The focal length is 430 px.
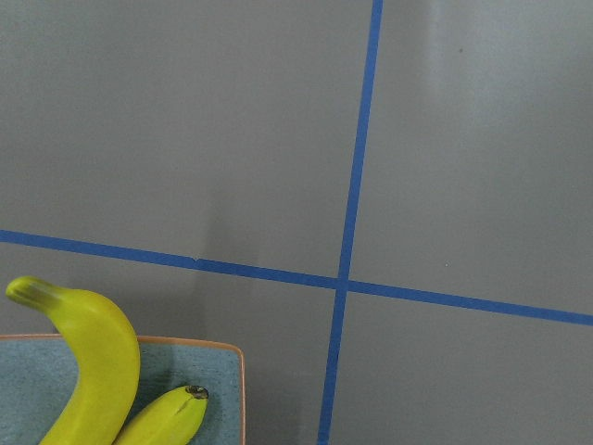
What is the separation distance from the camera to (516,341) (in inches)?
15.98

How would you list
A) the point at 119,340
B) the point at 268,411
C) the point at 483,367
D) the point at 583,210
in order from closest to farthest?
the point at 119,340 → the point at 268,411 → the point at 483,367 → the point at 583,210

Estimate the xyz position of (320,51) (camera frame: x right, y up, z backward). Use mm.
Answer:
(23, 168, -419)

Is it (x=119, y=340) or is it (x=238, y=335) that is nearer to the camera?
(x=119, y=340)

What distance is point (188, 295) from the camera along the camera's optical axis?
38.0 centimetres

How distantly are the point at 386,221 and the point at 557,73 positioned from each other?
0.242m

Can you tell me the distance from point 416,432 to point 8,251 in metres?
0.392

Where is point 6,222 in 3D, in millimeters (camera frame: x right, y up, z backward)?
(-252, 1, -372)

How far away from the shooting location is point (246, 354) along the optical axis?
380 millimetres

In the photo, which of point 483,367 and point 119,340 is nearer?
point 119,340

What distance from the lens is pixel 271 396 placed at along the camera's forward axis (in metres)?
0.377

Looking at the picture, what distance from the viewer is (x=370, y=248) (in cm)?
40.2

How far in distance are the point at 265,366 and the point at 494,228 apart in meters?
0.253

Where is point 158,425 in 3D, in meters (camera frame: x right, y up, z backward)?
(-0.095, -0.139, -0.298)

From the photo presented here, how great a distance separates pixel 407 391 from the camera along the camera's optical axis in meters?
0.390

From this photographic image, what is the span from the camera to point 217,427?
322 mm

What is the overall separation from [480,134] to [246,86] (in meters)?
0.234

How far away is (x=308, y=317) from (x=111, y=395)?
17.1 cm

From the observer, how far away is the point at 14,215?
0.373 metres

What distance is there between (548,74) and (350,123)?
0.710ft

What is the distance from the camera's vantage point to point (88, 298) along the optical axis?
0.272 metres

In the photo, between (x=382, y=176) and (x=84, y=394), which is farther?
(x=382, y=176)

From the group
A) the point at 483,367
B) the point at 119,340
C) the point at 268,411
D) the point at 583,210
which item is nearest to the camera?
the point at 119,340
